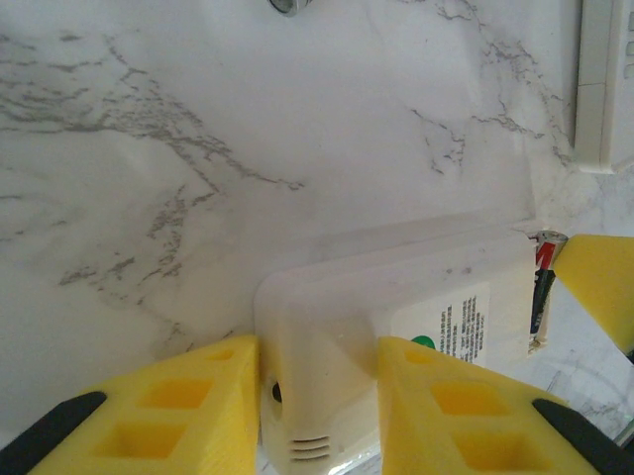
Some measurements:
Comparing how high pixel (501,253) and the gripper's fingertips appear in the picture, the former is higher.
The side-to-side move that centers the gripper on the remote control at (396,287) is 0.02 m to the right.
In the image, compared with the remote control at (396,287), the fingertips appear lower.
